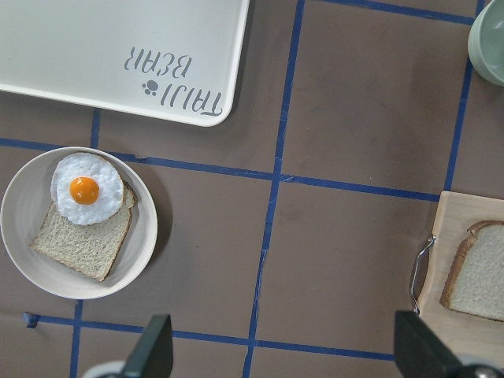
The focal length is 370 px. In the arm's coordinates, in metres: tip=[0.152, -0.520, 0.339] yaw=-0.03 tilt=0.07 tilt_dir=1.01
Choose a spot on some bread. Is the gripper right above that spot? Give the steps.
Bread: at (473, 290)
Spot straight below the gripper: (254, 219)
Gap right in the image ≈ 0.294 m
Gap up in the image ≈ -0.103 m
Image right, in the arm's axes = (cos(yaw), sin(yaw)) = (cos(-0.03), sin(-0.03)) = (1.000, -0.030)
Image up, in the arm's axes = (-sin(yaw), cos(yaw)) = (0.030, 1.000)
Move = gap right * image right + gap up * image up = 0.294 * (1.000, -0.030) + (-0.103) * (0.030, 1.000) = (0.291, -0.112) m
Goal = tip + move = (0.152, -0.520) + (0.291, -0.112) = (0.443, -0.632) m
Distance to move = sqrt(0.291^2 + (-0.112)^2) = 0.312 m
Lined up (within 0.02 m)? 0.312 >= 0.02, so no
